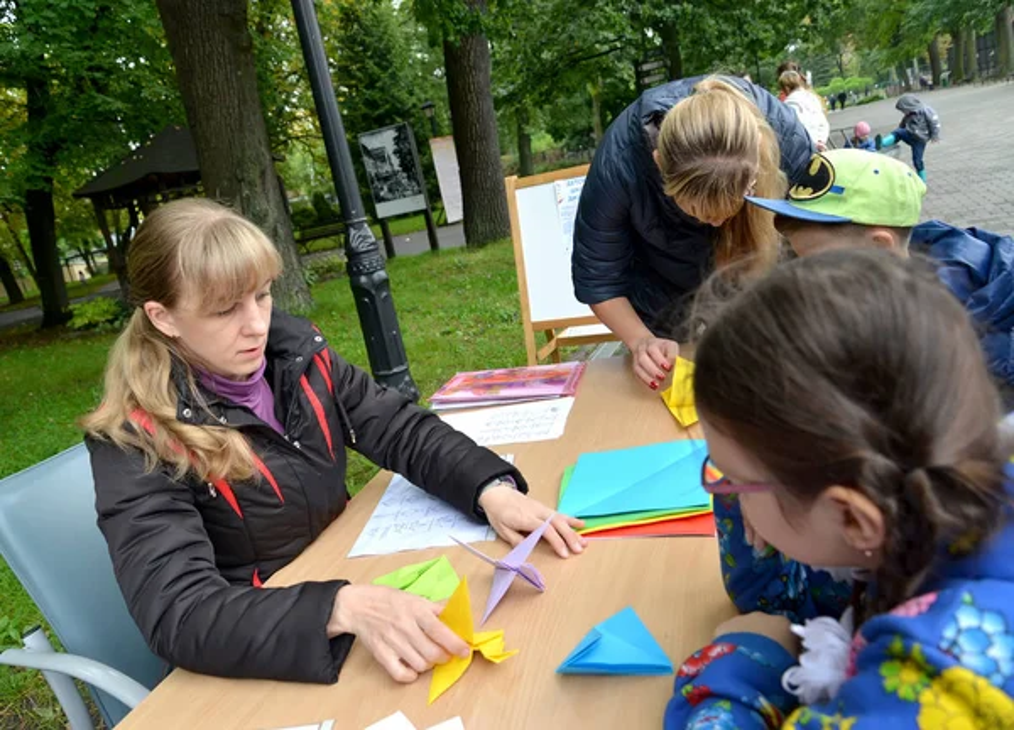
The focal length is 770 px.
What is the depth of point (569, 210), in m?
3.598
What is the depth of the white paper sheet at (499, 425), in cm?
210.4
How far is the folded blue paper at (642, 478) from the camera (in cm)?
157.7
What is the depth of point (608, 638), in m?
1.061
